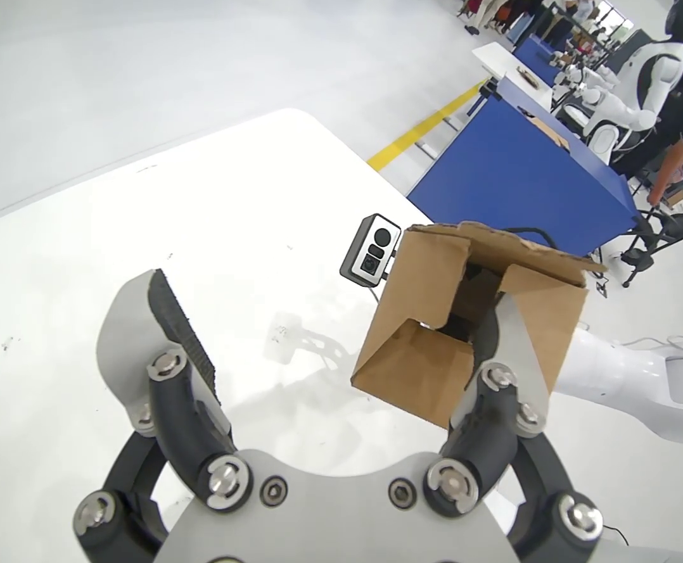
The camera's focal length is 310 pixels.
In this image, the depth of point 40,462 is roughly twenty-three centimetres.
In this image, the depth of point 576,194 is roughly ninety-four centimetres.
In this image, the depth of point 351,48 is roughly two hundred fifty-nine centimetres.
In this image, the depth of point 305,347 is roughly thirty-nine centimetres.
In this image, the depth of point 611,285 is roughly two hundred forty-six centimetres.
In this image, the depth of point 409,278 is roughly thirteen centimetres.
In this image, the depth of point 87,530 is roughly six centimetres.
